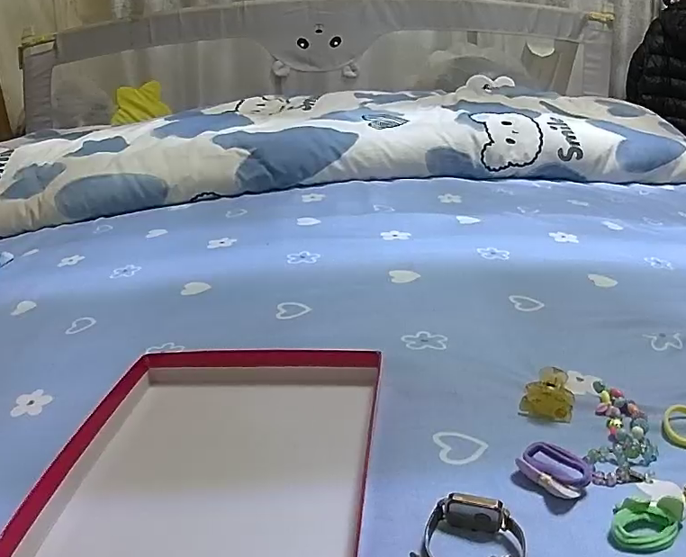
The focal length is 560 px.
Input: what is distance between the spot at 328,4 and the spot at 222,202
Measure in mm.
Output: Approx. 912 mm.
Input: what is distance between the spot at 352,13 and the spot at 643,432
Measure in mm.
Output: Approx. 1547 mm.
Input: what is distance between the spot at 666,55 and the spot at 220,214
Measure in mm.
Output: Approx. 2109 mm.
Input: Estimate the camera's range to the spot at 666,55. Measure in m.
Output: Approx. 2.003 m.
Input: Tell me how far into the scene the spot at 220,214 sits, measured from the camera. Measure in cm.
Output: Approx. 93.5 cm.
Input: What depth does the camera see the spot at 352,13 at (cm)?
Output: Approx. 157.3 cm.
